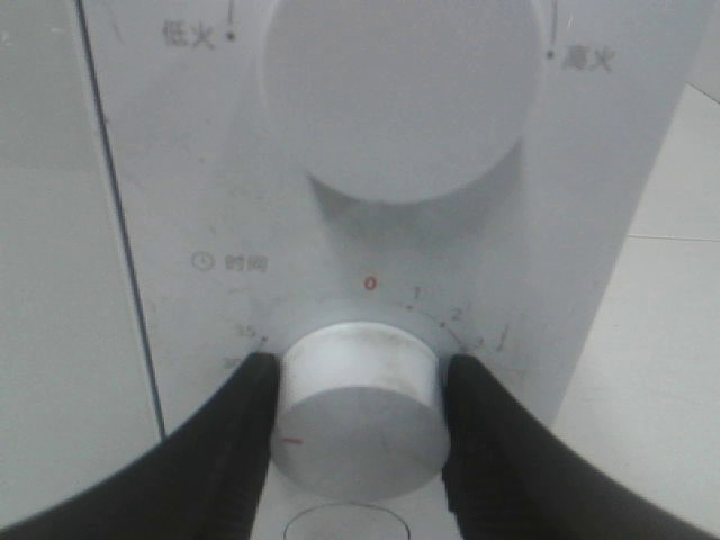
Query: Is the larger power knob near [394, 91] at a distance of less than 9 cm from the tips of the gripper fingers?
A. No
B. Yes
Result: B
